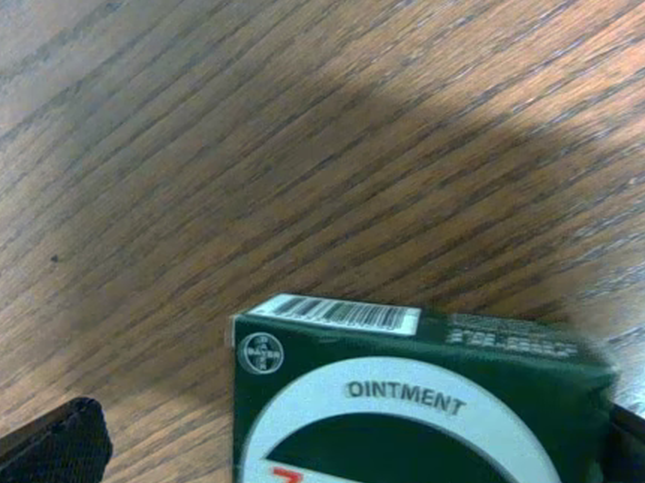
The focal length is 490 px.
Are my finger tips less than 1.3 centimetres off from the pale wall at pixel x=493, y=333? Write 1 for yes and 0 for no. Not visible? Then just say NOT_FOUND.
NOT_FOUND
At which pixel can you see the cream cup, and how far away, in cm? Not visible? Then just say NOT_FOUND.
NOT_FOUND
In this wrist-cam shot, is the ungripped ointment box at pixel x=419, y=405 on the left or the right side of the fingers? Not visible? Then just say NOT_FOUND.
Right.
